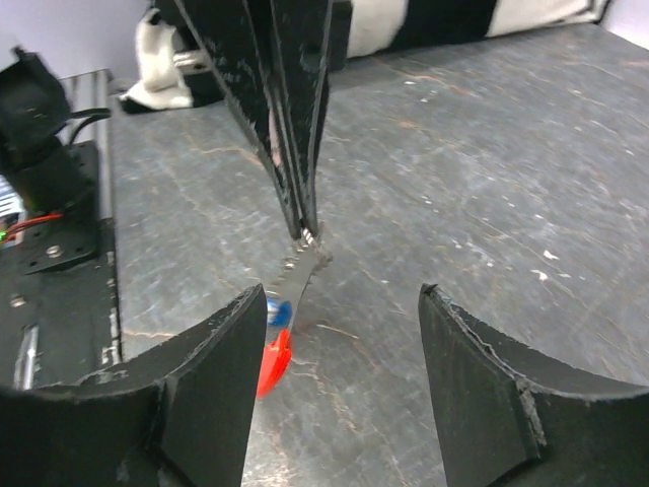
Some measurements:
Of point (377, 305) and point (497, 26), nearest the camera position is point (377, 305).
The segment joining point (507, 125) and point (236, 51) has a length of 41.8 centimeters.
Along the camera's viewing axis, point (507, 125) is 48.5 centimeters out.
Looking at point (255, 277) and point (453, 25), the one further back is point (453, 25).
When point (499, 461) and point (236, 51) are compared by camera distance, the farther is point (236, 51).
